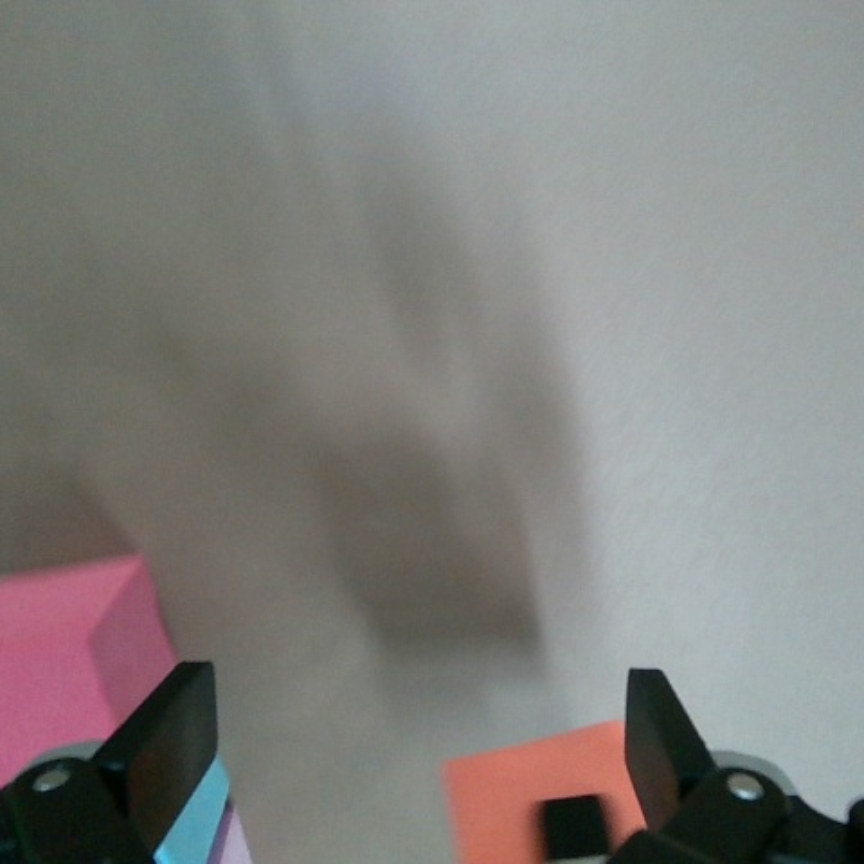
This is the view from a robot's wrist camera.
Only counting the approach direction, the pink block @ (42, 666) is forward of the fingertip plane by 0.060 m.
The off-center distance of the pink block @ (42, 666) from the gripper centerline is 0.128 m to the left.
